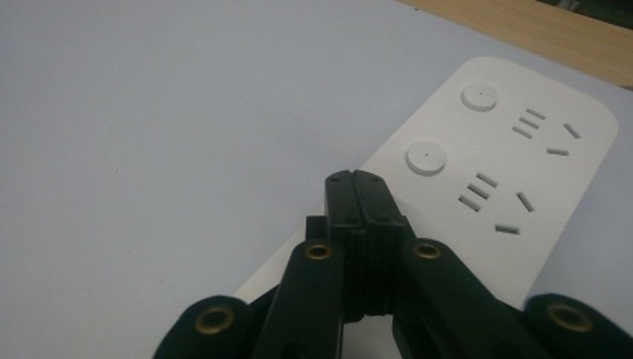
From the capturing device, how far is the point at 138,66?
20.8cm

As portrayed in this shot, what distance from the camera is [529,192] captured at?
117mm

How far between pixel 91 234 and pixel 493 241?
0.548 ft

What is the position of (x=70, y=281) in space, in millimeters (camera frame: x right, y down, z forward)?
(-104, 44, 137)

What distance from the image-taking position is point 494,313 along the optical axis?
5.3cm

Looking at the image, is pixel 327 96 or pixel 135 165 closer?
pixel 135 165

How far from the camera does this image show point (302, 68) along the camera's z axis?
0.660 feet

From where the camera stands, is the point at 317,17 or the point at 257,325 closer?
the point at 257,325

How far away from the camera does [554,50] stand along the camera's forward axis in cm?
23.2

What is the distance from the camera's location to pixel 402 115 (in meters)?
0.178

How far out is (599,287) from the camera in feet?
0.423

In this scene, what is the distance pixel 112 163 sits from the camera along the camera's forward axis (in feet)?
0.553

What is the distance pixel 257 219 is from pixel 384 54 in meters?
0.132

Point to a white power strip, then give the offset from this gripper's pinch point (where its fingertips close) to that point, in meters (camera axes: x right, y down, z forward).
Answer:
(545, 217), offset (0.070, 0.007, -0.001)

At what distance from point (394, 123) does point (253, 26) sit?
126mm

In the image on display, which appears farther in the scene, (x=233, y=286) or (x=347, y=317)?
(x=233, y=286)

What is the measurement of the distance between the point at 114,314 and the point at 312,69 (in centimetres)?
16.2

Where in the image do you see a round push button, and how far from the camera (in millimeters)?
(426,157), 123 millimeters

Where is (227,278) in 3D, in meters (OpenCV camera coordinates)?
(-0.037, 0.042, 0.136)
